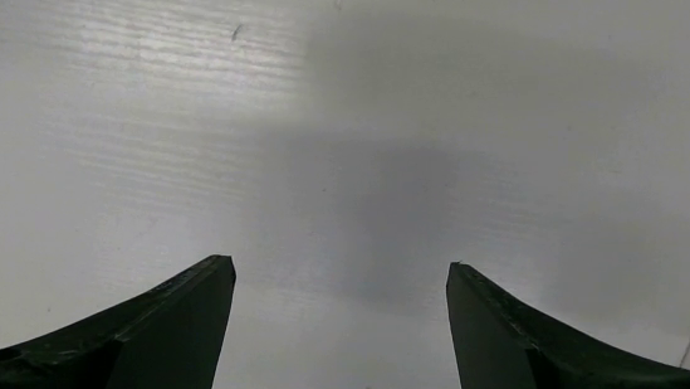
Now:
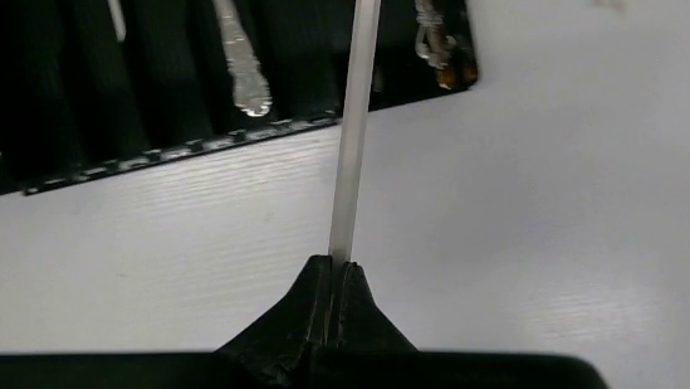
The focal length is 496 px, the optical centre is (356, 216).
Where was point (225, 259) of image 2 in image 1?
[155, 73]
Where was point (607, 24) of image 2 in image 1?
out of view
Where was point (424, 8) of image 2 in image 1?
out of view
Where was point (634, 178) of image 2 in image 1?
out of view
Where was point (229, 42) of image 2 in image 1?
out of view
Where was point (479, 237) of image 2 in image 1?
[518, 156]
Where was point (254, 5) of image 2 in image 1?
out of view
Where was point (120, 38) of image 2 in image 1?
out of view
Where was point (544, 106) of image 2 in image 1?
[668, 3]
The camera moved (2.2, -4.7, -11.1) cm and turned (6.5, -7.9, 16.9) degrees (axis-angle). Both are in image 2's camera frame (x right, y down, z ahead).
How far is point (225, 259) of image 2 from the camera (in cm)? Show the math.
In image 1: (155, 73)
Lens distortion: small
Without the rotation = (155, 73) rotated by (-6.5, 7.9, -16.9) degrees = (211, 187)
Parallax in y = 187 - 259 = -72 px
Pixels from centre = 187 - 216 = -29 px
Depth = (focal length * move down - pixels from centre * move ahead) / parallax = (496 * (-4.7) - (-29) * (-11.1)) / (-72) = (-2331.2 - 321.9) / (-72) = -2653.1 / (-72) = 36.8 cm
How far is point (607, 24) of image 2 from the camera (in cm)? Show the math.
In image 1: out of view, so can't triangulate
Depth ≈ 33.4 cm
